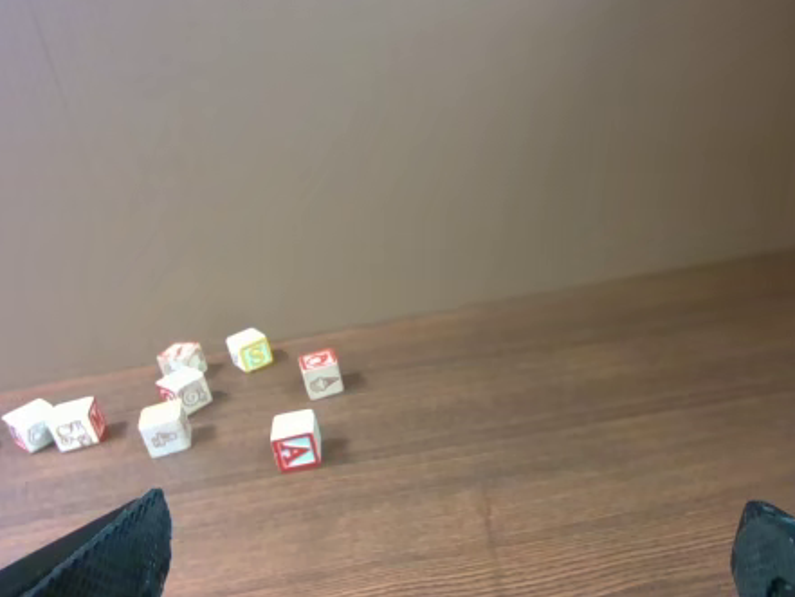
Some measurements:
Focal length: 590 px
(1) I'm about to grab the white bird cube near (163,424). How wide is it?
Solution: 35 mm.
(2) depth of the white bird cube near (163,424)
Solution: 448 mm.
